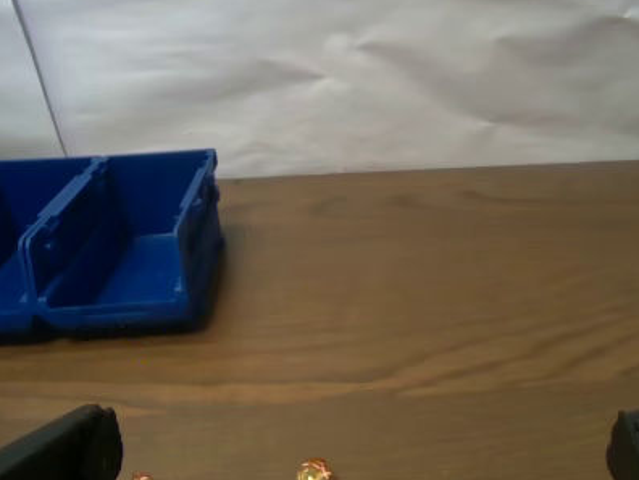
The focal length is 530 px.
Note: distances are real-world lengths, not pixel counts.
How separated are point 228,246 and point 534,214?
298mm

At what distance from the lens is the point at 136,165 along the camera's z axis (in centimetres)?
48.1

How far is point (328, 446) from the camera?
11.47 inches

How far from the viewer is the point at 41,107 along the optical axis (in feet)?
1.909

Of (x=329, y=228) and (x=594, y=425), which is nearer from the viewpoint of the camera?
(x=594, y=425)

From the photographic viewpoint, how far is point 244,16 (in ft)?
1.751

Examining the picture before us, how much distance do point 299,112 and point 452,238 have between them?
223 mm

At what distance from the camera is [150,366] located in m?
0.362

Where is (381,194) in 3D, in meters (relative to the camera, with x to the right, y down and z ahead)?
(0.068, -0.048, 0.567)

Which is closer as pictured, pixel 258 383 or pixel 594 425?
pixel 594 425

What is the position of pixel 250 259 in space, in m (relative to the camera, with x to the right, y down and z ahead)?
(-0.059, 0.017, 0.469)

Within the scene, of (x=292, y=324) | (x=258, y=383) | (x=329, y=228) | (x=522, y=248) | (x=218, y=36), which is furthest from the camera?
(x=218, y=36)

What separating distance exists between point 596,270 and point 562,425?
0.178m

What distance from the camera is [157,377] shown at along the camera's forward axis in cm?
35.2

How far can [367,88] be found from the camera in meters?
0.567

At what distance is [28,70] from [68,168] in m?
0.155

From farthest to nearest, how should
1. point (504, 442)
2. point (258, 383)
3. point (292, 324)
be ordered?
point (292, 324) → point (258, 383) → point (504, 442)

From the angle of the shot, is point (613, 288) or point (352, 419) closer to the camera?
point (352, 419)

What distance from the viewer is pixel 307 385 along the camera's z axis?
0.333 meters

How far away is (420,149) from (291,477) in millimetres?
417

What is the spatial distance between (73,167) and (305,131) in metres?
0.233

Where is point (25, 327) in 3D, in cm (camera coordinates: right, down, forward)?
(-19.5, 5.8, 37.0)

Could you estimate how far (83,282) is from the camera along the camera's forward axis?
0.413 m
